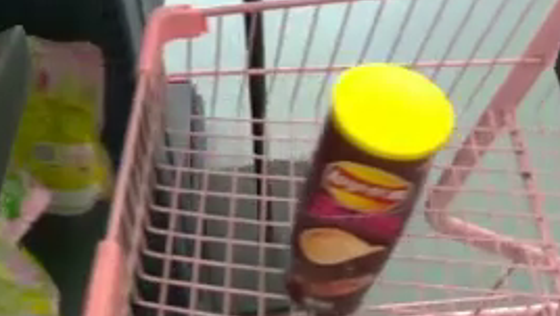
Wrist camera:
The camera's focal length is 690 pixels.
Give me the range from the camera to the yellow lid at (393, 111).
In camera coordinates, the yellow lid at (393, 111) has a depth of 34.7 cm.
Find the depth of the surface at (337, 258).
The surface at (337, 258) sits 42.1 cm from the camera.
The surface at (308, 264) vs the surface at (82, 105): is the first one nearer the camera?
Yes.
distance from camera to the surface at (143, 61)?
The z-distance from the camera to the surface at (143, 61) is 45.7 cm.
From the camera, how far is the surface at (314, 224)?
The camera sees the surface at (314, 224) at a depth of 40.9 cm.
